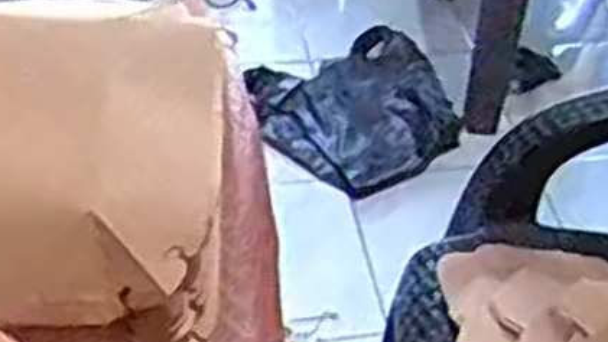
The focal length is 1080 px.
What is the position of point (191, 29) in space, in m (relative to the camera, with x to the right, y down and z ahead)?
(-0.058, -0.073, 0.556)

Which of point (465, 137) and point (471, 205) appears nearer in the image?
point (471, 205)

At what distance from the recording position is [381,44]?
6.264 feet

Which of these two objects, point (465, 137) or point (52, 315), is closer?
point (52, 315)

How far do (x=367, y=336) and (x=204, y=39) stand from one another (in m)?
0.98

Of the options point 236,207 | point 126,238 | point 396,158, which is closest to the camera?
point 126,238

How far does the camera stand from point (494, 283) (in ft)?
3.40

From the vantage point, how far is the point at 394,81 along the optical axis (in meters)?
1.86

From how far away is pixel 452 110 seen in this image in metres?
1.81

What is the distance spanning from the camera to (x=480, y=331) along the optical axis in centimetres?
99.1

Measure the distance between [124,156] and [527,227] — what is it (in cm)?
74.8

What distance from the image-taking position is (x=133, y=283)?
0.46 m

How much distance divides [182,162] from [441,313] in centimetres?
57.4

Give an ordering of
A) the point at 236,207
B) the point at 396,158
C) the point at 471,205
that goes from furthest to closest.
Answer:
the point at 396,158, the point at 471,205, the point at 236,207

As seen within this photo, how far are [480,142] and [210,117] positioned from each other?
123.8 cm

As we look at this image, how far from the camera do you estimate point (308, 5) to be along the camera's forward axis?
2.11 m

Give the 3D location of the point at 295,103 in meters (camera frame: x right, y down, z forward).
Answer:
(-0.014, -0.113, 1.800)

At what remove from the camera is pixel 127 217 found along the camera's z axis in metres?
0.47

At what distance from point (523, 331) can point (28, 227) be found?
0.63m

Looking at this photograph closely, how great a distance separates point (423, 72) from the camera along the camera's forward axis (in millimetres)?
1881

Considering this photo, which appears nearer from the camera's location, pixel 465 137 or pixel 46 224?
pixel 46 224

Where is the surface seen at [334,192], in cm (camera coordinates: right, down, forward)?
(4.7, 3.3, 167.3)

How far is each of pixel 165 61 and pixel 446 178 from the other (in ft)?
4.01
